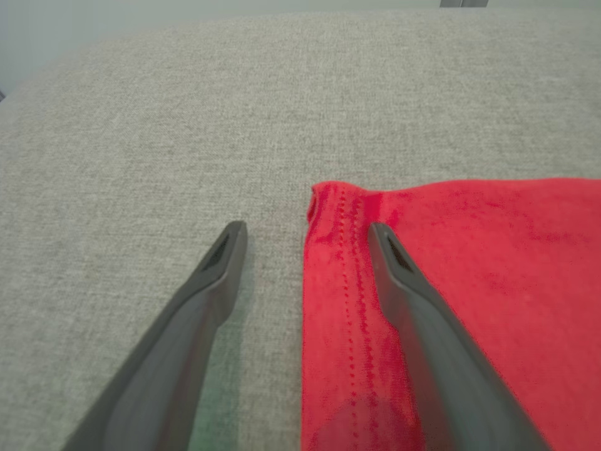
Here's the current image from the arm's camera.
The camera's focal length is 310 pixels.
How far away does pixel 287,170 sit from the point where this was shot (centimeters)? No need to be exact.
12 cm
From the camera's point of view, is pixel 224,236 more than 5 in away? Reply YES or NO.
NO
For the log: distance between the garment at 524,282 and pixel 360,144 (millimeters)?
75 mm
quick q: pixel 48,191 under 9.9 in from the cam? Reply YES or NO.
YES
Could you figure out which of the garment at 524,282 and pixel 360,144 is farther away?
pixel 360,144
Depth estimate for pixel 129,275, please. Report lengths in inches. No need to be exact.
4 in
